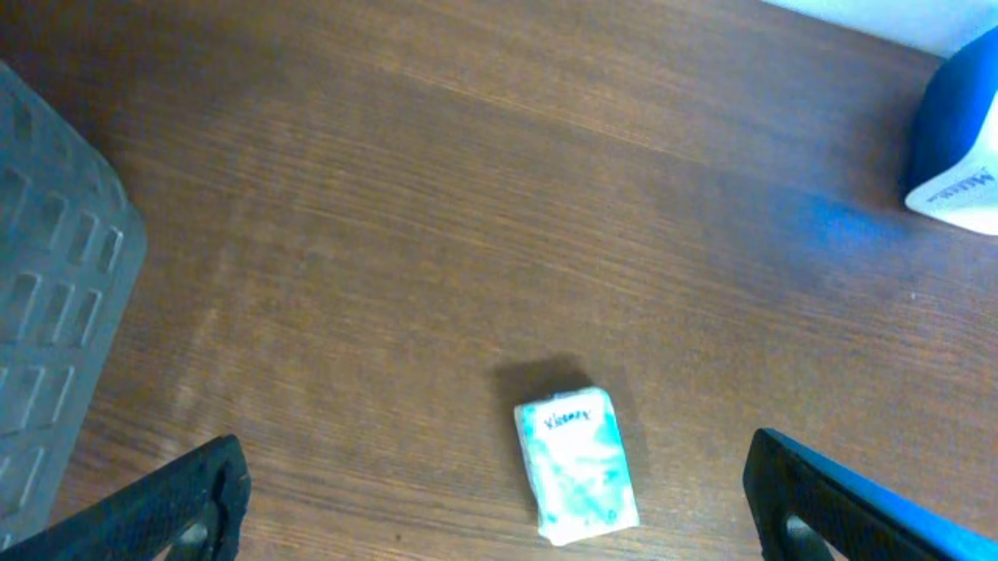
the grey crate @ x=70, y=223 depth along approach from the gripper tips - 13 cm
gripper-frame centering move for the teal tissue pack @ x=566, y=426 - right by 4 cm and down by 12 cm
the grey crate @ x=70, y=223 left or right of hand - left
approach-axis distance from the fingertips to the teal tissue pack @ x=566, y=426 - 15 cm
